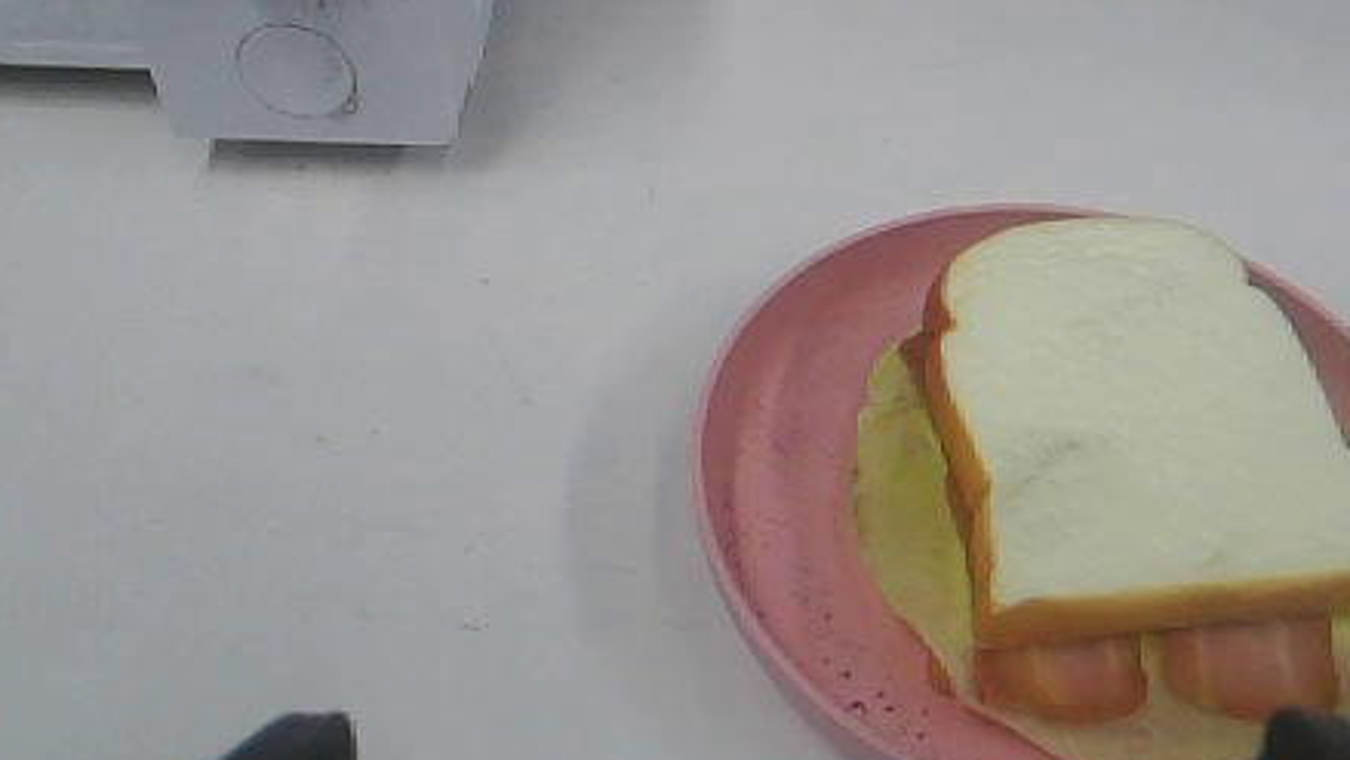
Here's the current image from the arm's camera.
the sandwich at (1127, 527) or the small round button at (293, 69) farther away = the small round button
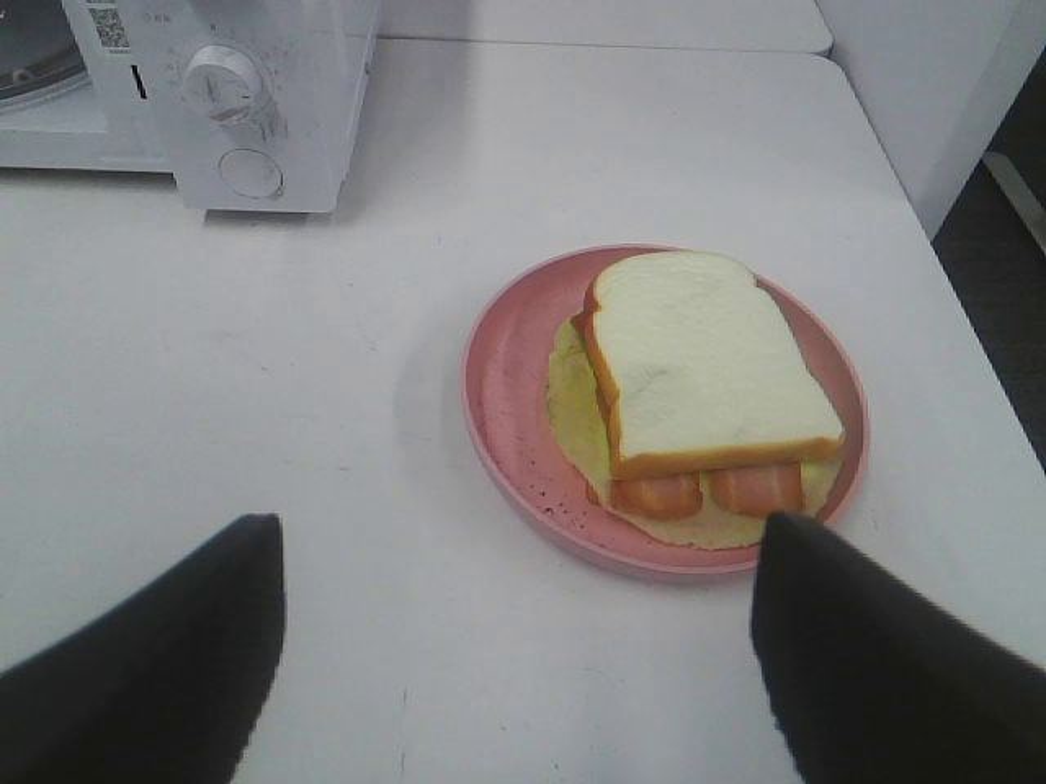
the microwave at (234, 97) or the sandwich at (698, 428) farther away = the microwave
